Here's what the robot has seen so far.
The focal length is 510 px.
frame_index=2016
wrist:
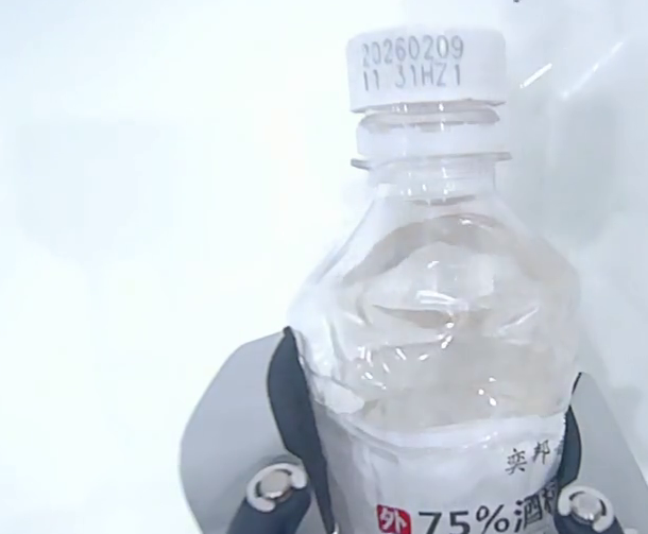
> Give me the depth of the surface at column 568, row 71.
142 millimeters
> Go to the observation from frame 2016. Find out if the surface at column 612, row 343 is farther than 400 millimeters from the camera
nope
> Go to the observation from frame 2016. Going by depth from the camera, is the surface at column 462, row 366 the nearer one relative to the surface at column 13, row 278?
yep
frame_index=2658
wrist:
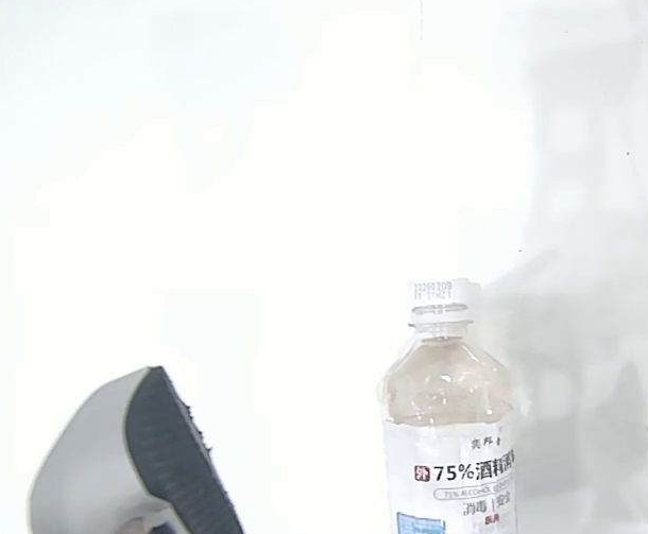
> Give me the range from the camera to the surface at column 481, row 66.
268 millimeters
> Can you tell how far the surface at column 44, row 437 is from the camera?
332 millimeters
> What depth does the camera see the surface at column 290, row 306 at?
292 millimeters
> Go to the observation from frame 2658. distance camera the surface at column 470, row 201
268 millimeters
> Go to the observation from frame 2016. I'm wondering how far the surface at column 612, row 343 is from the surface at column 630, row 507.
87 millimeters
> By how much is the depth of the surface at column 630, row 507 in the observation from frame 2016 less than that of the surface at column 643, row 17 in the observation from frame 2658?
168 millimeters
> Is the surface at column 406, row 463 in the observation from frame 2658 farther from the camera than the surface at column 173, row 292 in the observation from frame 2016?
yep
